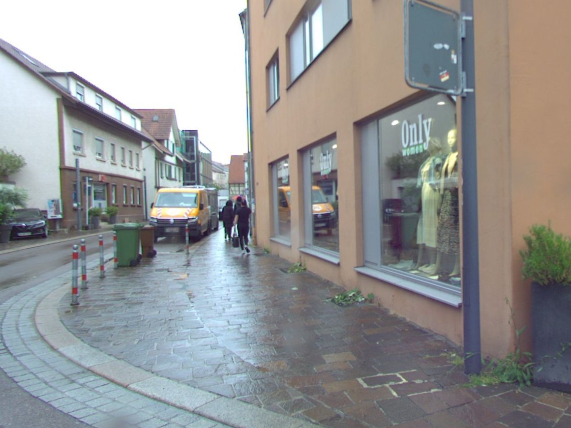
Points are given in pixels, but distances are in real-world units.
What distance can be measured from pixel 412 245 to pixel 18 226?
69.9ft

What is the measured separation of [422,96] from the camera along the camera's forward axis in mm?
5666

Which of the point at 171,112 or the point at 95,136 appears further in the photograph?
the point at 171,112

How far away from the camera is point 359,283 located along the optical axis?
747 centimetres

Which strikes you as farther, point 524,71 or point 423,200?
point 423,200

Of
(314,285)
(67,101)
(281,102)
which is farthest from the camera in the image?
(67,101)

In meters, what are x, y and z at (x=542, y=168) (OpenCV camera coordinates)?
(2.13, -0.37, 3.87)

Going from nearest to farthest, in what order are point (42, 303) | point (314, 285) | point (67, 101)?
point (42, 303) → point (314, 285) → point (67, 101)

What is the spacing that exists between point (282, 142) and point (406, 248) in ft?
19.4

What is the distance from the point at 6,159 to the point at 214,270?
19.8 m

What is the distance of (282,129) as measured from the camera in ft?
42.0

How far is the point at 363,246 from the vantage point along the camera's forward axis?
7570mm

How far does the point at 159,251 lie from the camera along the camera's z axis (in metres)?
17.4

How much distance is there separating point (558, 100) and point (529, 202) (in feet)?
2.88

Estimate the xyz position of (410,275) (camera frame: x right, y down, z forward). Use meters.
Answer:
(1.58, 0.75, 6.05)

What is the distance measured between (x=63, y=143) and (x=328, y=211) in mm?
20954

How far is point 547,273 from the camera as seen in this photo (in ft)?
11.5

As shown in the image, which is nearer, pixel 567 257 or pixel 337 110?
pixel 567 257

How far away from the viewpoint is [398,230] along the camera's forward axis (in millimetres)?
7910

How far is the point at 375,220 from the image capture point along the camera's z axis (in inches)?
282

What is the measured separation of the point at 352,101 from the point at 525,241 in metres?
4.24

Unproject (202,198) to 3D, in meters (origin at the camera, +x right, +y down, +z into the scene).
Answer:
(-3.79, -0.69, 23.43)

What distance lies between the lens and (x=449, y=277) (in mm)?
5512
